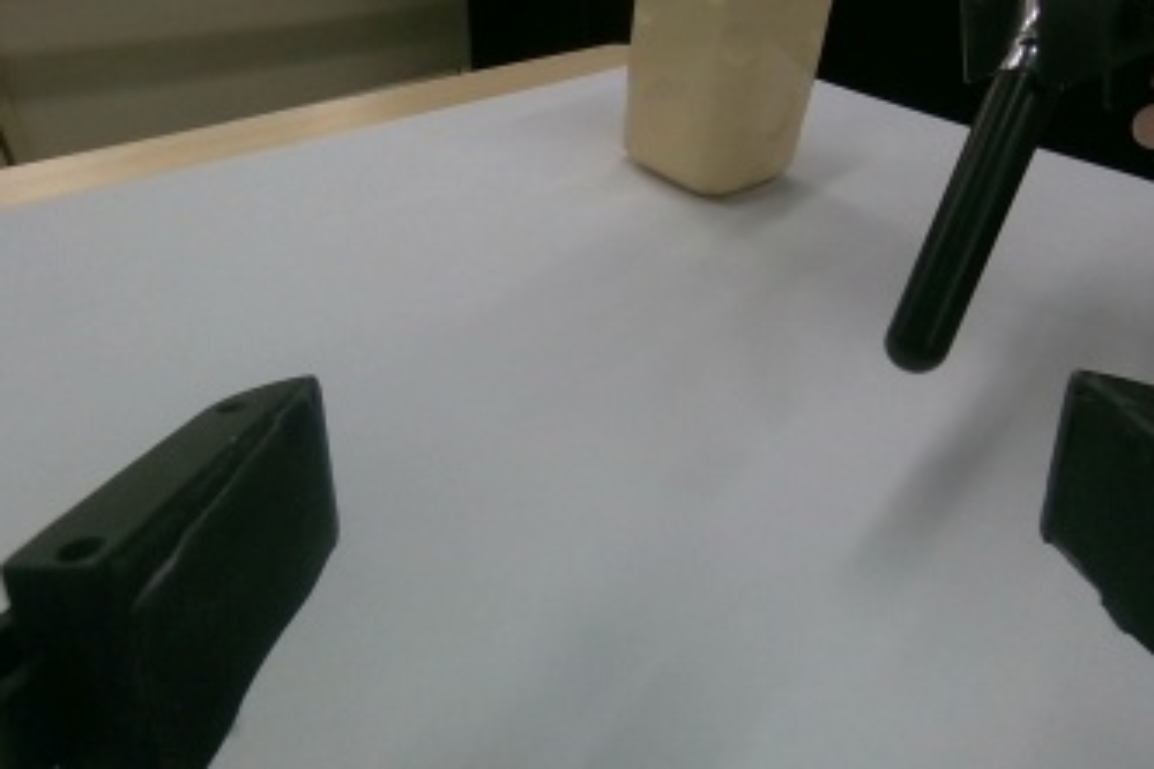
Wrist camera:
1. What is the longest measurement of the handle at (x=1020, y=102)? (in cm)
7.9 cm
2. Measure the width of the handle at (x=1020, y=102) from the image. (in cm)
1.5 cm
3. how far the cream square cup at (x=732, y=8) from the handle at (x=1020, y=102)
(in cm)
19.1 cm
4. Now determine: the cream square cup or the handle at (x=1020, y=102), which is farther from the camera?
the cream square cup
